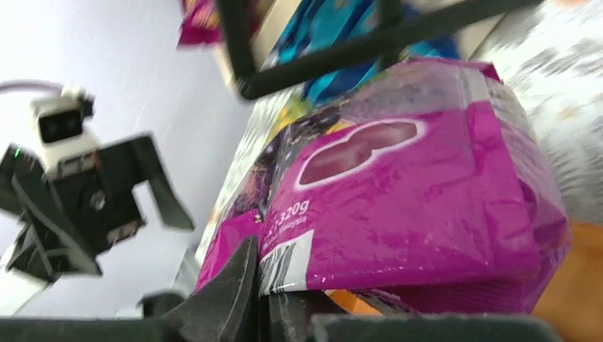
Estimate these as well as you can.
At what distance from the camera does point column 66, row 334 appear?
3.1 cm
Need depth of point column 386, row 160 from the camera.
11.5 cm
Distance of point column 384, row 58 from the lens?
42.6 cm
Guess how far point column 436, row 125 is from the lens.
12.1 cm
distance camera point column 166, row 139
88.4 cm
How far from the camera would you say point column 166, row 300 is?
63.3 cm
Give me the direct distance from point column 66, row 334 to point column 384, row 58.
42.6 cm
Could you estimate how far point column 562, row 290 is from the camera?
33.1 cm
